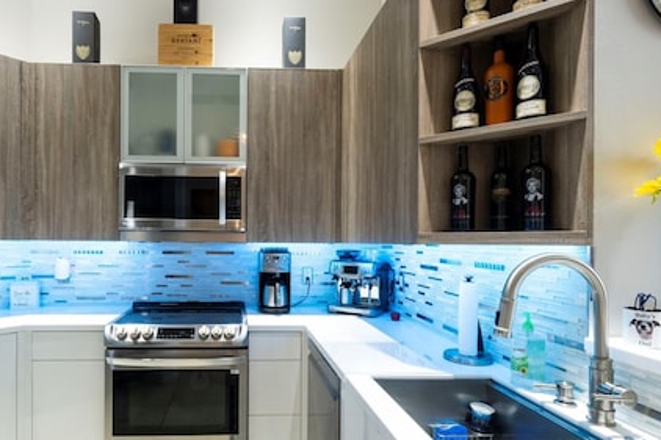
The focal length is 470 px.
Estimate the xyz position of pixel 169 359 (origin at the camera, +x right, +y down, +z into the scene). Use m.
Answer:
(-0.81, 0.70, 2.25)

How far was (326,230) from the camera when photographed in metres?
2.74

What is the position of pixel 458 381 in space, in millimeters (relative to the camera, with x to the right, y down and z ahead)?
(392, 507, 1499)

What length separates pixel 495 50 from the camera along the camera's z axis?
5.09ft

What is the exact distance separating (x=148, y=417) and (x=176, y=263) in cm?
98

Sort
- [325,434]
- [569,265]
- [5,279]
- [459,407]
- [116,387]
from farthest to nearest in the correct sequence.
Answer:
[5,279] > [116,387] > [325,434] > [459,407] > [569,265]

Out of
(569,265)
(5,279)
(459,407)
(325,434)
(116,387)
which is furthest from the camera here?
(5,279)

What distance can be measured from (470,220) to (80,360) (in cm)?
201

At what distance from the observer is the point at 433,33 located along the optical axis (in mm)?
1601

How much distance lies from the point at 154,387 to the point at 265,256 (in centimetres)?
95

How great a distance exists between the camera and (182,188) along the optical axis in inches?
100

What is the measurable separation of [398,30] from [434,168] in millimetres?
563

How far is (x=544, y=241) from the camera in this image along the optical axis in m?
1.30

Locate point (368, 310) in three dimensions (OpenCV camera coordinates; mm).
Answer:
(210, 526, 2714)

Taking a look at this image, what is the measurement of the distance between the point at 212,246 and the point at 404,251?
3.95 feet

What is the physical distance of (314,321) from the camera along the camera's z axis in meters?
2.51

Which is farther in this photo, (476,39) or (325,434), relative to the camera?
(325,434)

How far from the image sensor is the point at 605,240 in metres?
1.25

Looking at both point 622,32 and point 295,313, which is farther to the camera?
point 295,313

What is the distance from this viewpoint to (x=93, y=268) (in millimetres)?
2786

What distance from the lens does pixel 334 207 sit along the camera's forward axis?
2.75 metres

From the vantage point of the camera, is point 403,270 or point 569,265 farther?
point 403,270

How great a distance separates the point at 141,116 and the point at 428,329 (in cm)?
191
